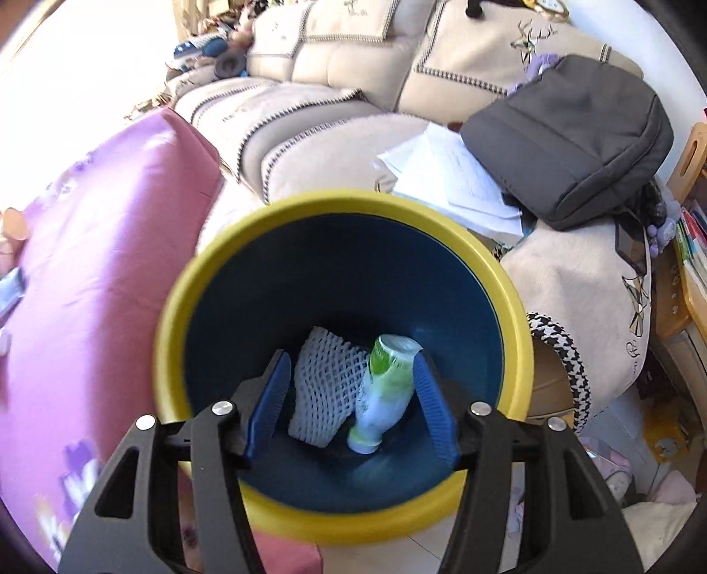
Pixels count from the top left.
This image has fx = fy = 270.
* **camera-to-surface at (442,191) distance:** 37.6 centimetres
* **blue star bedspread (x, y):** Not in frame
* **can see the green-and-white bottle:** Yes
